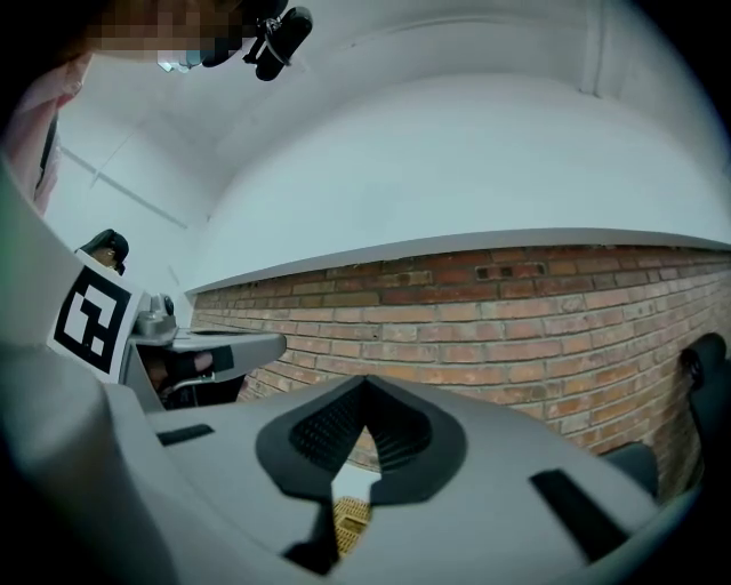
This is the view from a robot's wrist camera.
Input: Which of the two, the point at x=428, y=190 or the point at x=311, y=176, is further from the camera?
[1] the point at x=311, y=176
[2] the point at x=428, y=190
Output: [1] the point at x=311, y=176
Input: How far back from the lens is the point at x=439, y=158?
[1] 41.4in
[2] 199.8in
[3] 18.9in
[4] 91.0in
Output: [3] 18.9in
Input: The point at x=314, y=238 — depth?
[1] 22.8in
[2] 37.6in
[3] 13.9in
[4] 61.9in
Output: [1] 22.8in
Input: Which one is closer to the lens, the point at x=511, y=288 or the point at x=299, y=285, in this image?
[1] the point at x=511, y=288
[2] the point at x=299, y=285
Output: [1] the point at x=511, y=288
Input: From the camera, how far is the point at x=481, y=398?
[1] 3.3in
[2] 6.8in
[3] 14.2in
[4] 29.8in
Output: [3] 14.2in
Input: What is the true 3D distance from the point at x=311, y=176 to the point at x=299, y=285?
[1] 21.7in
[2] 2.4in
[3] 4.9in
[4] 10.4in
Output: [1] 21.7in
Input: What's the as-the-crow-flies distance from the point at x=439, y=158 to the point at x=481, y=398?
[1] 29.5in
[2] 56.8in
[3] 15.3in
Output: [1] 29.5in
